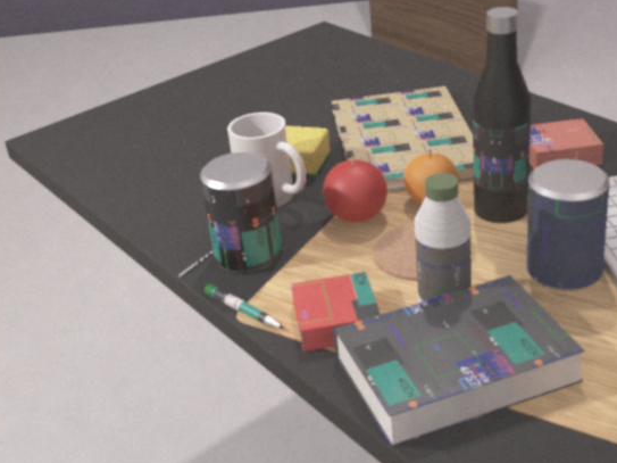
Report the depth value at the box seen at x=331, y=306. Round it. -> ~0.90m
The box seen at x=331, y=306 is how far from the surface at x=370, y=115? Round it. -> ~0.43m
Now determine: the book seen at x=403, y=131 or the can seen at x=242, y=212, which is farther from the camera? -> The book
I'd like to know which is nearer the camera: the surface at x=585, y=137 or the surface at x=31, y=460. -> The surface at x=585, y=137
